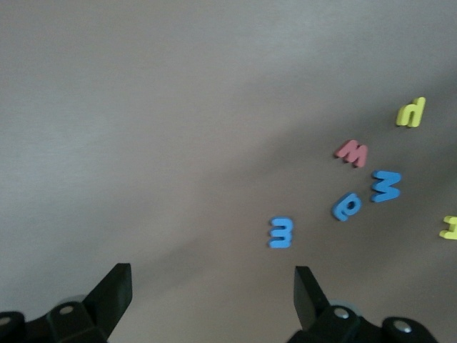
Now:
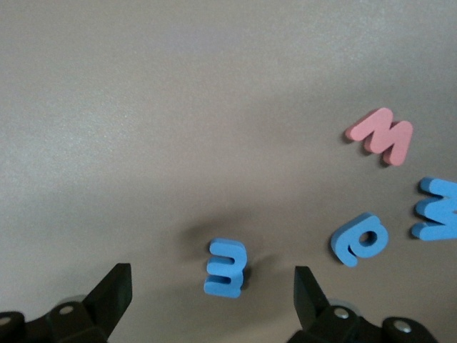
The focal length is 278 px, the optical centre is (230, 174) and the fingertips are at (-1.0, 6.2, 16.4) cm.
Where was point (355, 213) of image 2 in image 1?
[343, 193]
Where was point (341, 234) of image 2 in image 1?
[337, 205]
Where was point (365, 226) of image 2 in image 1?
[349, 199]
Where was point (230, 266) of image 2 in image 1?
[284, 230]
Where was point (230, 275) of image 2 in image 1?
[284, 235]
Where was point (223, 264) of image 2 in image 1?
[280, 229]
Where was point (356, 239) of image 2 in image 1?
[345, 206]
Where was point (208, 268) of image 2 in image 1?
[271, 233]
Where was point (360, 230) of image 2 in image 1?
[347, 201]
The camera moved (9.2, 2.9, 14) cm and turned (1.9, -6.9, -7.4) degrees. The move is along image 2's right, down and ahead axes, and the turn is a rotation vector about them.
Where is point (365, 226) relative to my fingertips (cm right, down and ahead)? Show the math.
In image 1: (349, 199)
Lens distortion: small, but there's too little parallax to triangulate reliably
Depth ≈ 16.6 cm
Right of the camera ≈ 8.2 cm
Down from the camera ≈ 3.2 cm
From the fingertips = (right, down, depth) - fingertips = (8.2, 3.2, 16.6) - (-1.0, 6.2, 16.4) = (9.2, -3.0, 0.2) cm
If I closed now, would that point be between the fingertips? no
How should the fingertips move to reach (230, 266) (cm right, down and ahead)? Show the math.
In image 1: (284, 230)
Lens distortion: small
Without the rotation = (284, 230) rotated by (-1.9, 6.9, 7.4) degrees = (312, 250)
Disparity in x = 312 - 230 = 82 px
Pixels from centre = 312 - 230 = 82 px
Depth = (focal length × move right - pixels from centre × move ahead) / disparity = (278 × 9.2 - 82 × 14) / 82 = (2557.6 - 1148) / 82 = 1409.6 / 82 = 17.2 cm
Right of the camera = (x - centre x) × depth / focal length = (230 - 230) × 17.2 / 278 = 0.0 cm
Down from the camera = (y - centre y) × depth / focal length = (266 - 174) × 17.2 / 278 = 5.7 cm
From the fingertips = (right, down, depth) - fingertips = (0.0, 5.7, 17.2) - (-1.0, 6.2, 16.4) = (1.0, -0.5, 0.8) cm
If I closed now, would that point be between the fingertips? maybe
